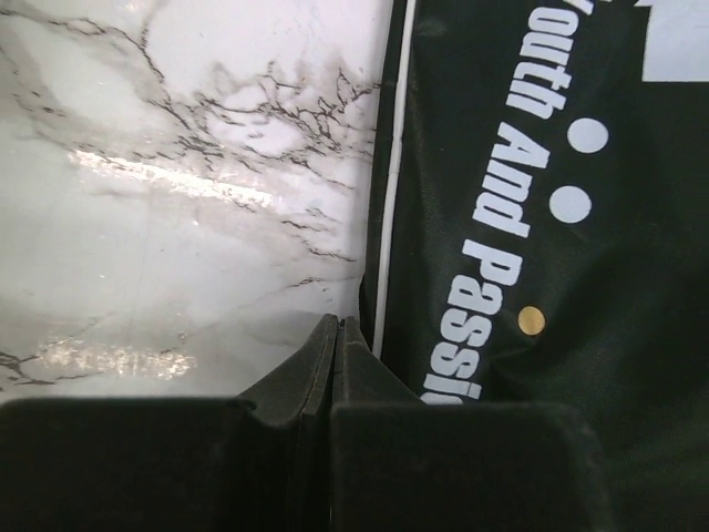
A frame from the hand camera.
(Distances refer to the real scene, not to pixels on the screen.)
The distance separating pixel [461, 270] and pixel [21, 153] is roughly 14.2 cm.
The range from the camera to pixel [341, 311] is 16.1 cm.
The distance separating pixel [483, 132] and pixel [486, 340] is roughly 7.0 cm.
A string stretched from pixel [341, 311] to pixel [629, 263] would measure 9.9 cm.
